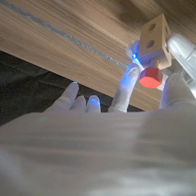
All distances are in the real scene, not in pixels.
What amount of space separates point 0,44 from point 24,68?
0.106 m

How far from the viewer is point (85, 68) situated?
499mm

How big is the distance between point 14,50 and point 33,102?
19.8 centimetres

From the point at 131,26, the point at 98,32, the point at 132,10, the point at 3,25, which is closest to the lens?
the point at 132,10

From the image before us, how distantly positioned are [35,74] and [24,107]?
14.2 centimetres

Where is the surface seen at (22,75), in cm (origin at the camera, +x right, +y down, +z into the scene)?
(-32.3, -8.6, 53.4)

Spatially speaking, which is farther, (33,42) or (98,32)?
(33,42)

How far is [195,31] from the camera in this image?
10.87 inches

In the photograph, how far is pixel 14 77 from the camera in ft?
1.704

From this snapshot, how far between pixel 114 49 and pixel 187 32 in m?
0.184

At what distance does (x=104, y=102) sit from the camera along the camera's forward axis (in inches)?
26.63

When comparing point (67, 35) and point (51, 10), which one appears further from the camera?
point (67, 35)

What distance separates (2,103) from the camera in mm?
484

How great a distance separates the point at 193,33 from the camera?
0.279 m

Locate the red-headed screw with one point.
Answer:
(149, 78)

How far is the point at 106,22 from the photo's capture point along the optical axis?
12.01 inches

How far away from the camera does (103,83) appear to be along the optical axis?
574 mm

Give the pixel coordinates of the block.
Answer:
[154, 33]

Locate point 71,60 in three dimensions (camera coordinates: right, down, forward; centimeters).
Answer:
(-9.9, -13.0, 47.0)
